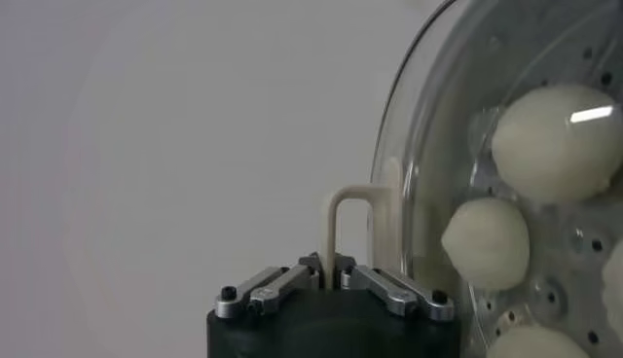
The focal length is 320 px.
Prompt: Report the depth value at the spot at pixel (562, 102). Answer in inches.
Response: 8.5 in

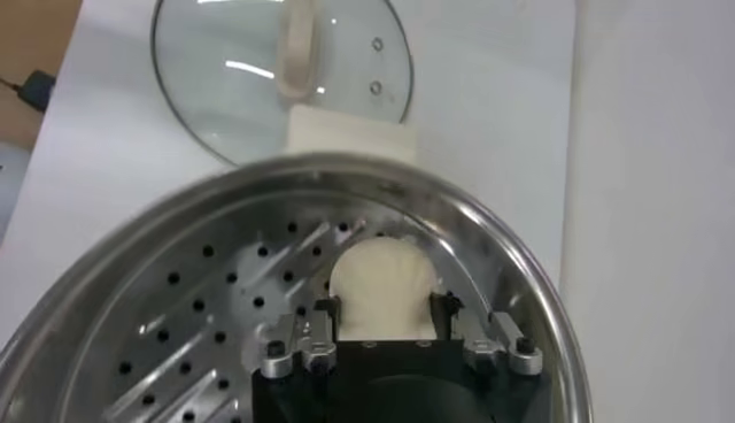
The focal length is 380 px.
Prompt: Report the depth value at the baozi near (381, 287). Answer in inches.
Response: 9.1 in

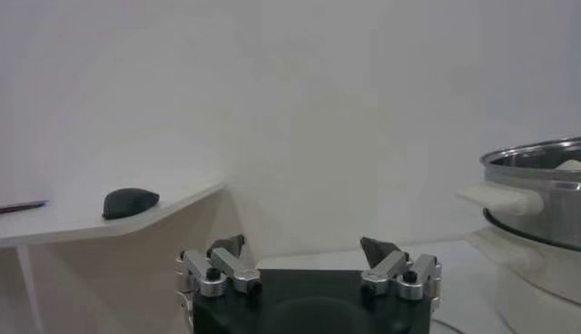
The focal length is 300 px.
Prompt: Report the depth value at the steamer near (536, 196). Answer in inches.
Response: 11.7 in

